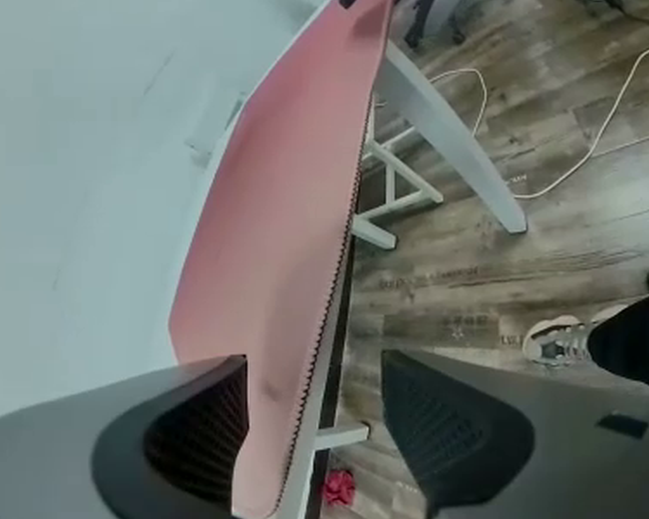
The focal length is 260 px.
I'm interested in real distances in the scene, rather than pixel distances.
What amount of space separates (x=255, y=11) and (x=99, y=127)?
99.6 centimetres

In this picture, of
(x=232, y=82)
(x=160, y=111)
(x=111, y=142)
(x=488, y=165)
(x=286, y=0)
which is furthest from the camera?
(x=286, y=0)

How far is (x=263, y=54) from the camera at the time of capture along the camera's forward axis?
37.91 inches

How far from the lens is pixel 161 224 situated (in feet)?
2.271

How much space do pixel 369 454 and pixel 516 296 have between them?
80.4 centimetres

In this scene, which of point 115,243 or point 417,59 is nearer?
point 115,243

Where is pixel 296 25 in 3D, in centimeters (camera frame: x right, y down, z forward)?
(-14.0, -128.6, 110.4)

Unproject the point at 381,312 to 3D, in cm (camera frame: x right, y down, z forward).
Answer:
(23.7, 22.1, 107.6)

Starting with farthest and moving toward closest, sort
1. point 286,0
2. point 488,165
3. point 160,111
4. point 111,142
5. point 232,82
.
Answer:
point 286,0 > point 232,82 > point 160,111 > point 111,142 > point 488,165

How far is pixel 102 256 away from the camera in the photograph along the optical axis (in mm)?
585

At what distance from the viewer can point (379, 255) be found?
1.158 metres

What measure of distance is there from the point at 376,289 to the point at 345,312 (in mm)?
215

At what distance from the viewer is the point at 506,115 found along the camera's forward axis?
2.421 ft

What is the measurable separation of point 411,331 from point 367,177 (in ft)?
2.504

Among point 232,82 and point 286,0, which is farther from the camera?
point 286,0

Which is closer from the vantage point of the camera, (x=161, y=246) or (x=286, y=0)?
(x=161, y=246)

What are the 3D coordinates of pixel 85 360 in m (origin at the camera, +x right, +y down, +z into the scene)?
(-0.628, 0.288, 0.528)

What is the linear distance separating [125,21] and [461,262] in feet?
5.017

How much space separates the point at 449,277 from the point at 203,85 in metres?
1.135

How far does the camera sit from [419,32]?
3.648 feet

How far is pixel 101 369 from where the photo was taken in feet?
1.808

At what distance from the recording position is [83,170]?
554 millimetres

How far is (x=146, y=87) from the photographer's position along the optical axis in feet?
2.180
